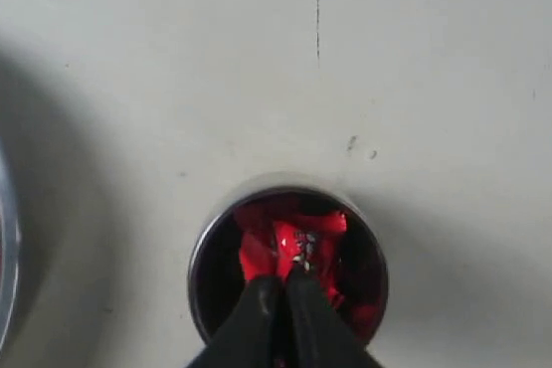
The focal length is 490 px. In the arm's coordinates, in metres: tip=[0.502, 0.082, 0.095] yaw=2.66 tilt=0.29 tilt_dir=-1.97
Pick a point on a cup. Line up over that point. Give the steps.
Cup: pixel (197, 260)
Where the gripper would land: (287, 230)
Error right in the image ≈ -0.029 m
Error up in the image ≈ 0.002 m
Image right, in the arm's axes = (cos(yaw), sin(yaw)) = (cos(2.66), sin(2.66)) = (-0.886, 0.463)
Image up, in the arm's axes = (-sin(yaw), cos(yaw)) = (-0.463, -0.886)
Move = error right × image right + error up × image up = -0.029 × (-0.886, 0.463) + 0.002 × (-0.463, -0.886) = (0.025, -0.015) m
New position = tip + move = (0.502, 0.082) + (0.025, -0.015) = (0.527, 0.067) m
Distance to move = √(0.025² + (-0.015)²) = 0.029 m
Lined up before moving (within 0.02 m)? 0.029 ≥ 0.02, so no
